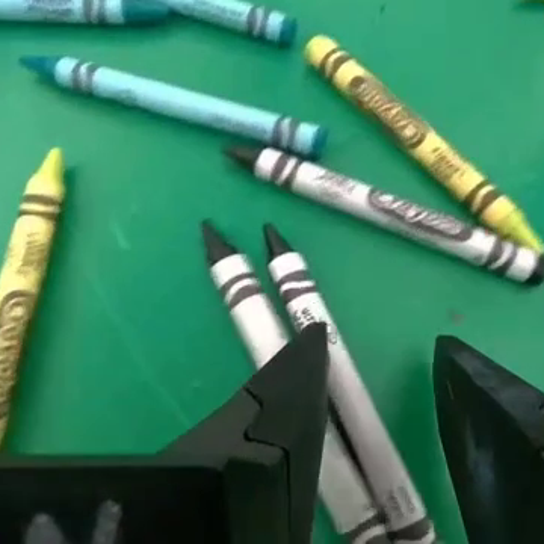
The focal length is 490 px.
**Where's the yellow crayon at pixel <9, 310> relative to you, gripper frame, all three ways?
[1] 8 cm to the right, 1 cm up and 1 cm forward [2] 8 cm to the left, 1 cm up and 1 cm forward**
[2] 8 cm to the left, 1 cm up and 1 cm forward

